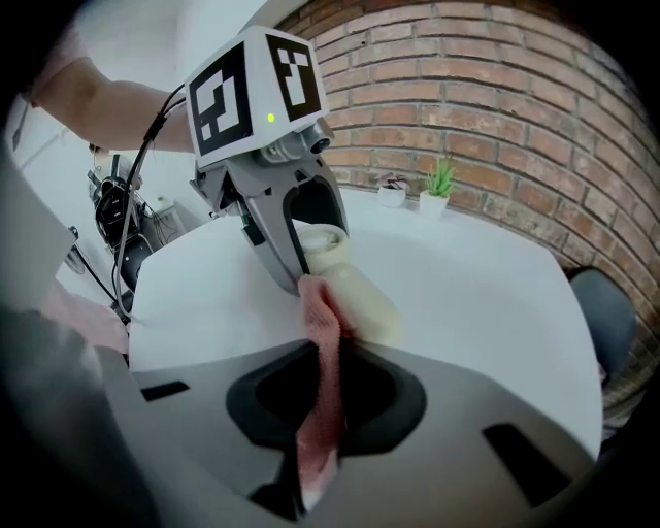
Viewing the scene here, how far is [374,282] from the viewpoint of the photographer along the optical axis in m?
0.166

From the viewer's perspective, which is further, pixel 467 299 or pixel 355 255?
pixel 355 255

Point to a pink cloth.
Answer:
(322, 398)

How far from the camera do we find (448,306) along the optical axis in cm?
12.9

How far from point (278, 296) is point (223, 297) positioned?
72mm

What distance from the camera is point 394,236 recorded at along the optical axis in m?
0.237

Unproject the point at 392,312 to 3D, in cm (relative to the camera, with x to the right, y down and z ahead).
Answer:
(4.9, 4.2, 11.4)

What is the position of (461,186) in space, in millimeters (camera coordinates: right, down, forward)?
(302, -170, 275)

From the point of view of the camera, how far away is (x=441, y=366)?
106 mm

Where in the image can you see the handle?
(363, 297)

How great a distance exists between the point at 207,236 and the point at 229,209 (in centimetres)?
26.3

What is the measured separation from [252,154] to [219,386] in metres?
0.197

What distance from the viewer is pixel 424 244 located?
8.40 inches

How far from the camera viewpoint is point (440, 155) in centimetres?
27.0

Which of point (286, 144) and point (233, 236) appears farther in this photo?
point (233, 236)

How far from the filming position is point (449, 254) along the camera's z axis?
0.192 meters

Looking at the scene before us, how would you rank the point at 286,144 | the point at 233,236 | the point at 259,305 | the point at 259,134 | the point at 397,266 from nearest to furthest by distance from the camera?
the point at 259,134 < the point at 286,144 < the point at 259,305 < the point at 397,266 < the point at 233,236

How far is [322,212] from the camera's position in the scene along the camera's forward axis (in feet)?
0.609

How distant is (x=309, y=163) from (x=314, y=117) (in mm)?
56
